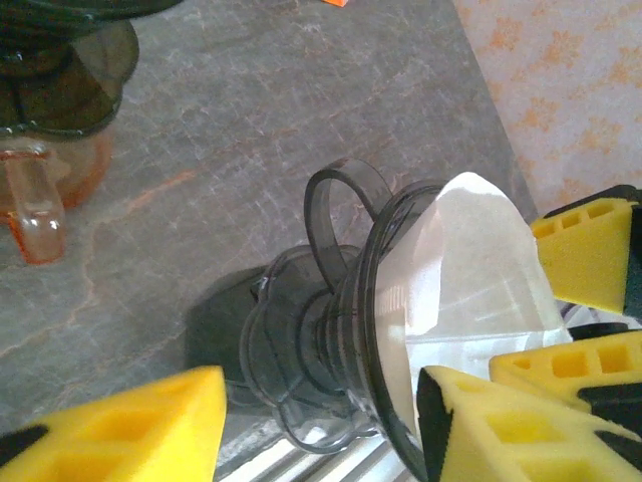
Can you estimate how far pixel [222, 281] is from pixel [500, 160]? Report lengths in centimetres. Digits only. 48.0
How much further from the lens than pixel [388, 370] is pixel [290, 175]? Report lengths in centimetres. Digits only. 22.9
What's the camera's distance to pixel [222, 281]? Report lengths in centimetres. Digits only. 26.8
